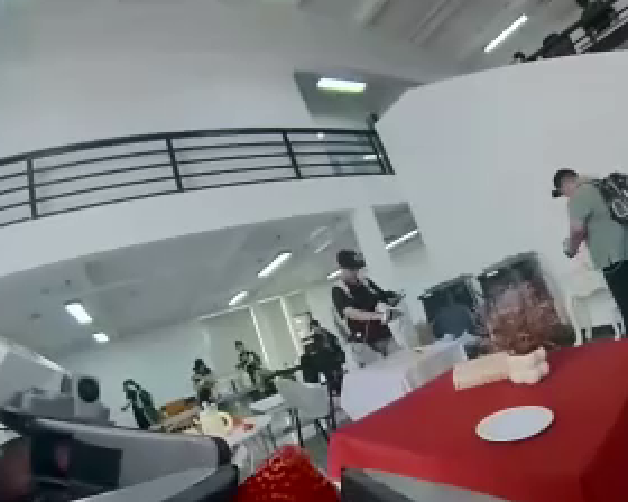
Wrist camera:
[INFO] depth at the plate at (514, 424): 57 cm
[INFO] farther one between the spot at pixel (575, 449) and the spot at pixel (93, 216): the spot at pixel (93, 216)
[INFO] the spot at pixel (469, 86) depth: 375 cm
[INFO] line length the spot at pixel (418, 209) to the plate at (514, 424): 424 cm
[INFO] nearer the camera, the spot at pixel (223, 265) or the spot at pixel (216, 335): the spot at pixel (223, 265)
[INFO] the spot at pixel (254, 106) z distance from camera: 435 cm
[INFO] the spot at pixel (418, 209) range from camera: 458 cm
